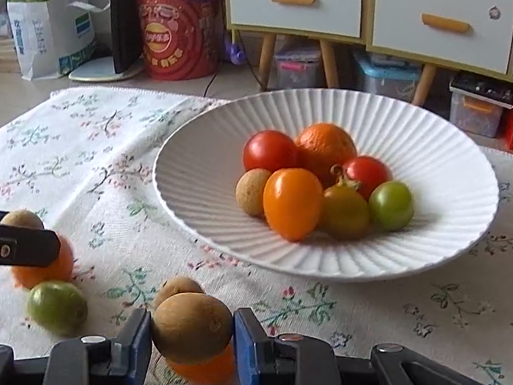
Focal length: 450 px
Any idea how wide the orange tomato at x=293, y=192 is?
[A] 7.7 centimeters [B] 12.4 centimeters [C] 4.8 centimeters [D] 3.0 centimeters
D
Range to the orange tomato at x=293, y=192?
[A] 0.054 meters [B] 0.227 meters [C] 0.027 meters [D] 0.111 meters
B
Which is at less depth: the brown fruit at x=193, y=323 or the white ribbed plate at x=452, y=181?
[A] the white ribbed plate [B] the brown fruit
B
